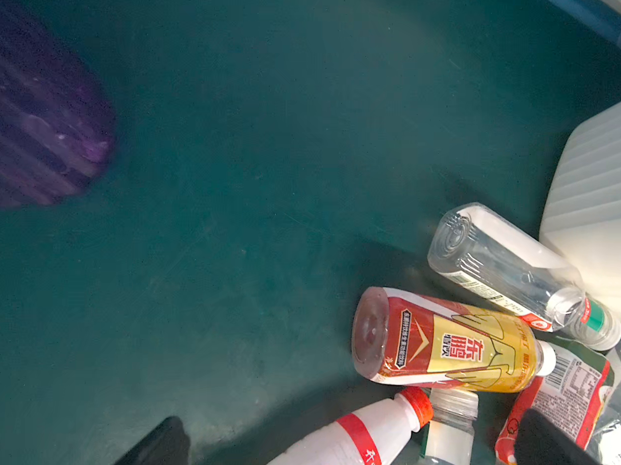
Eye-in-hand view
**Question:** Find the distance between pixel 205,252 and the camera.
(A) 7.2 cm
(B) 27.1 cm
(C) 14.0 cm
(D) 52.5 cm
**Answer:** (B) 27.1 cm

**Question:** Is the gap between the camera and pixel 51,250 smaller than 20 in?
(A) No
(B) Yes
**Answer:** (B) Yes

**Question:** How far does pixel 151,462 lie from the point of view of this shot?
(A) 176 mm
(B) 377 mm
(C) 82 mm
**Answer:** (C) 82 mm

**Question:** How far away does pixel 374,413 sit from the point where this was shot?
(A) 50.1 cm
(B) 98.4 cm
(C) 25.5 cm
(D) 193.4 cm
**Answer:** (C) 25.5 cm

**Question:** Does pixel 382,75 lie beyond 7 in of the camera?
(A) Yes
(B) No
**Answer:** (A) Yes

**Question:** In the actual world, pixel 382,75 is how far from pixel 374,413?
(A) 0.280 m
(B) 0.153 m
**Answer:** (A) 0.280 m

